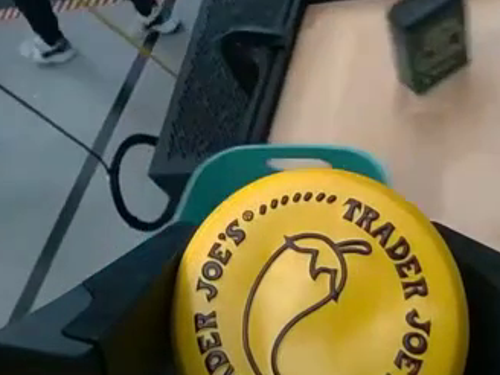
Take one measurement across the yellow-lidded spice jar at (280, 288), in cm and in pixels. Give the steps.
Actual span ≈ 4.5 cm
Edge pixels: (174, 288), (464, 288)
Span in pixels = 464 − 174 = 290 px
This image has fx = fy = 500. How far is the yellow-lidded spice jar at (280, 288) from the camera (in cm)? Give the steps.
Distance = focal length × actual span / span in pixels = 500 × 4.5 / 290 = 7.8 cm
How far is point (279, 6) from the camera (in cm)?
52.6
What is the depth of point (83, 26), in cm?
237.4
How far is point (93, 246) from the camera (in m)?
1.60
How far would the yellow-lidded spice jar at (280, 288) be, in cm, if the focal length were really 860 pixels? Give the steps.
Distance = focal length × actual span / span in pixels = 860 × 4.5 / 290 = 13.3 cm
